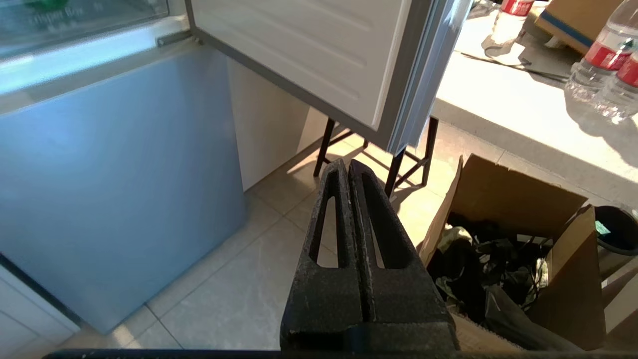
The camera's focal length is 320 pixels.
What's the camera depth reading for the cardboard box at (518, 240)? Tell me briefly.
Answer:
Maybe 113.1 centimeters.
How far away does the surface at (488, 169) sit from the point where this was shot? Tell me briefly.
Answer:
115.5 centimeters or so.
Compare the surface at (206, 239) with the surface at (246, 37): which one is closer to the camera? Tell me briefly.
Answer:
Looks like the surface at (246, 37).
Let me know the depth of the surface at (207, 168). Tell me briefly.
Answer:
Depth: 98.7 centimeters.
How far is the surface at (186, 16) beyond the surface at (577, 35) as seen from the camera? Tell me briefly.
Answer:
Roughly 12.0 centimeters.
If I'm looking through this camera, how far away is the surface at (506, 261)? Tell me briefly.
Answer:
114.7 centimeters from the camera.
